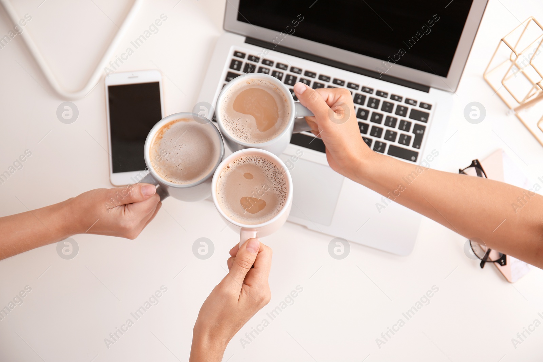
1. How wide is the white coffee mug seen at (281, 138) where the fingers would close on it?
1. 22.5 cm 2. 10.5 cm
2. 10.5 cm
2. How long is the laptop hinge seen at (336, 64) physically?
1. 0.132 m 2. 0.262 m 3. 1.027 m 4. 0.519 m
2. 0.262 m
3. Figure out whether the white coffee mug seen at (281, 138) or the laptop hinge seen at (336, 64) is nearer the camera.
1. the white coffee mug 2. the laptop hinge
1. the white coffee mug
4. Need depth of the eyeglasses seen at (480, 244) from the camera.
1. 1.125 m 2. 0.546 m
2. 0.546 m
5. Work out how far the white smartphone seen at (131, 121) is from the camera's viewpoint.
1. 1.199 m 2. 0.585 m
2. 0.585 m
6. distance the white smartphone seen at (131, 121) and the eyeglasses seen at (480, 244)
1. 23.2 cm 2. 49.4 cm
2. 49.4 cm
